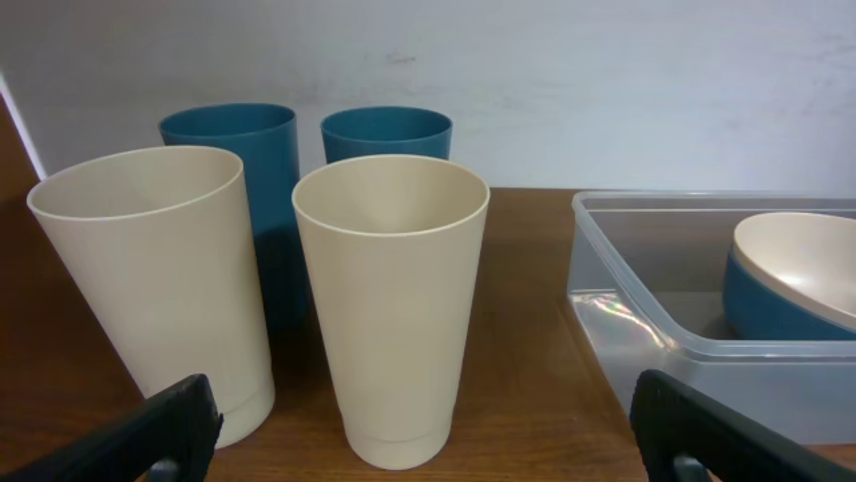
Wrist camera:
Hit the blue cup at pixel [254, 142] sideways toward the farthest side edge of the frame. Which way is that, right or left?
right
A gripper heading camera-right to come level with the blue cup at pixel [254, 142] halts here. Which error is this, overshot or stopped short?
overshot
